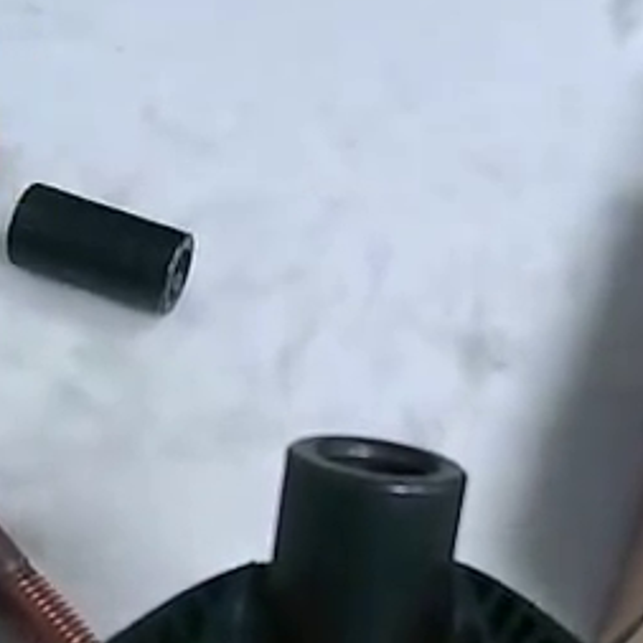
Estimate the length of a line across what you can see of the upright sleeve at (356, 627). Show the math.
Physical size ~ 2.3 cm
Endpoints: (247, 612), (463, 642)
Size in pixels = sqrt((463 - 247)**2 + (642 - 612)**2) = 218 px
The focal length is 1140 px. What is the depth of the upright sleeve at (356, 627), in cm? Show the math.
Distance = focal length * physical size / size in pixels = 1140 * 2.3 / 218 = 12.0 cm
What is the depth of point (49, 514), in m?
0.209
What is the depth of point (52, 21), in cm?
27.8
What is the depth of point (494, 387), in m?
0.241
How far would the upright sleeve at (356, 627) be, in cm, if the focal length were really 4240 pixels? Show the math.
Distance = focal length * physical size / size in pixels = 4240 * 2.3 / 218 = 44.7 cm
